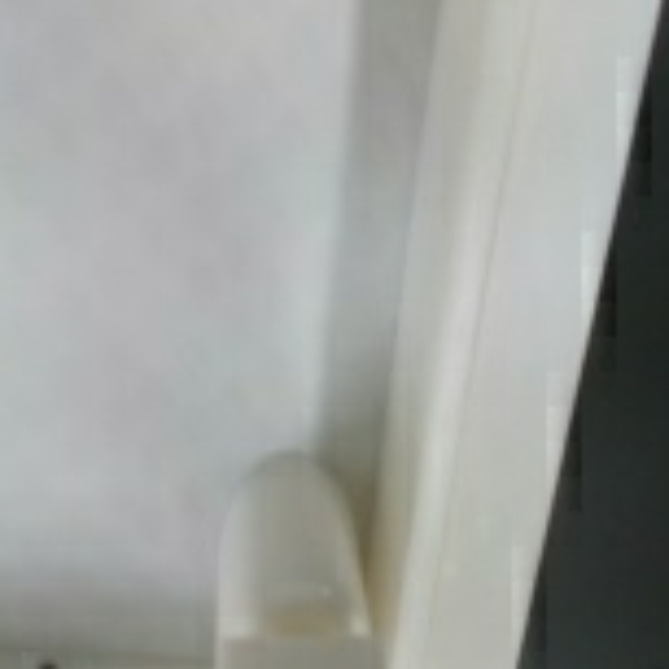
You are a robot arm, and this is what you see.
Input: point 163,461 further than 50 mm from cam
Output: Yes.
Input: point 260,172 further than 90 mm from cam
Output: Yes.
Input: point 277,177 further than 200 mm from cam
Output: No.
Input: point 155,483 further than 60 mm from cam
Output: Yes.
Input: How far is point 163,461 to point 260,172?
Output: It's about 38 mm.
